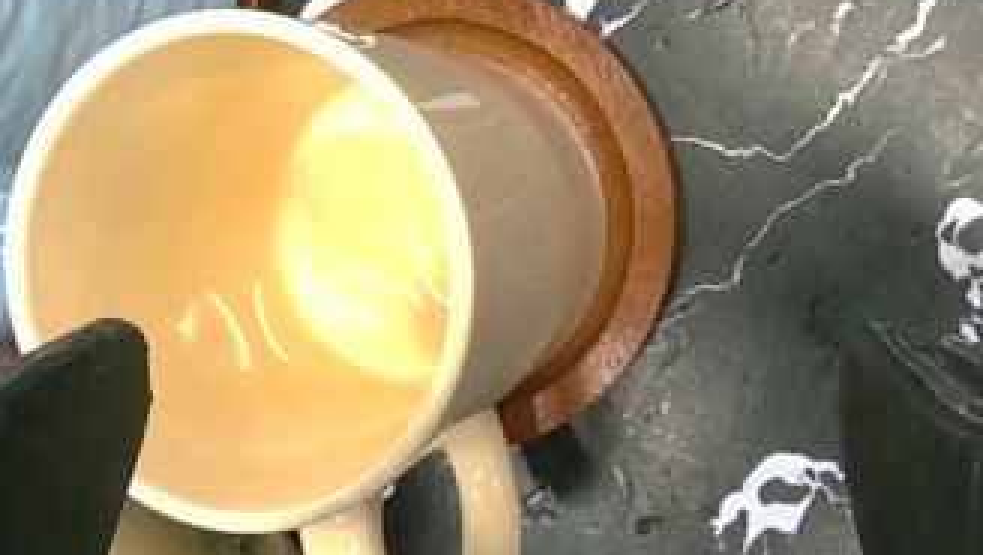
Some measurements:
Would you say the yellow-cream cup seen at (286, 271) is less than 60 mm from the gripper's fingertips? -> no
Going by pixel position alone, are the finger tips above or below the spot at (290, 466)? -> above
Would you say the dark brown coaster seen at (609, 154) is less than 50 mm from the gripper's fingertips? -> no
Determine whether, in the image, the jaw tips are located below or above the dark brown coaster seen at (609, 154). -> below
